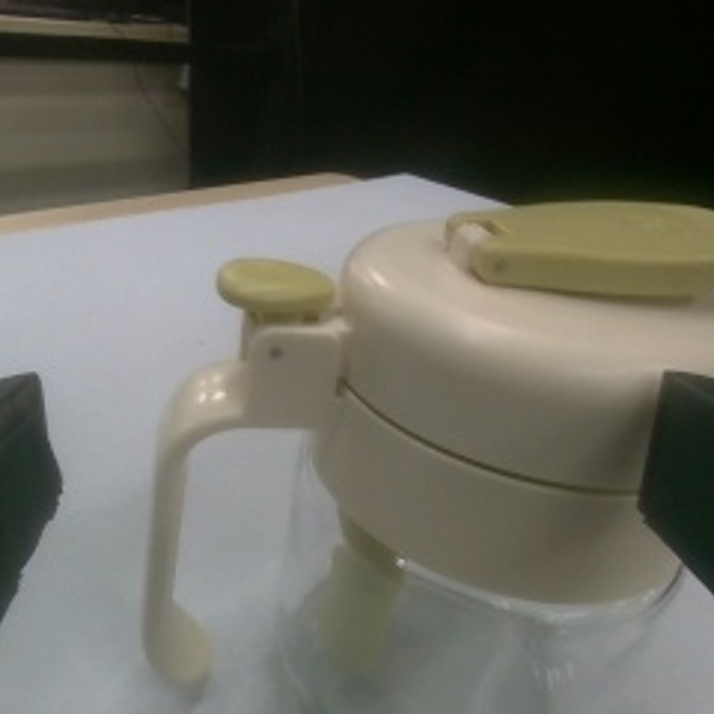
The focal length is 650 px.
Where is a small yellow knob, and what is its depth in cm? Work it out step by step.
Location: (281, 290)
Endpoints: (217, 281), (331, 301)
Apparent size = sqrt((331 - 217)**2 + (301 - 281)**2) = 116 px
True size ~ 2.1 cm
Depth = focal length * true size / apparent size = 650 * 2.1 / 116 = 11.8 cm
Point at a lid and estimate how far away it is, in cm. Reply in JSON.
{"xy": [525, 310], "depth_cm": 10.8}
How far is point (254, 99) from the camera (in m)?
1.53
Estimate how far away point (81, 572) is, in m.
0.20
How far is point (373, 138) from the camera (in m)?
1.19
